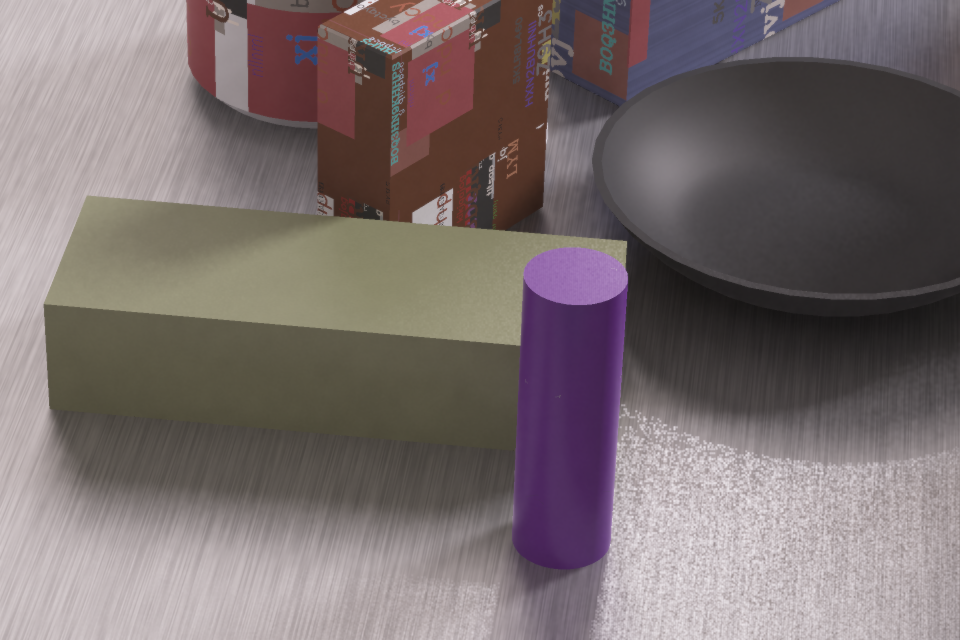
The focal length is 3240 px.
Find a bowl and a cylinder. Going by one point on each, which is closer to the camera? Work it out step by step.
Bowl: at (793, 183), depth ~ 102.5 cm
Cylinder: at (568, 406), depth ~ 83.7 cm
Depths: 83.7 < 102.5
Closer to the camera: cylinder
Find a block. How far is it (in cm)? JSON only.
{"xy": [293, 321], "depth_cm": 89.7}
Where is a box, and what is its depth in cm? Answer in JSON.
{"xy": [434, 111], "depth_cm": 94.8}
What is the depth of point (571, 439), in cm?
84.3
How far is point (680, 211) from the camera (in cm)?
100.6
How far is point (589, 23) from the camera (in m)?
1.063
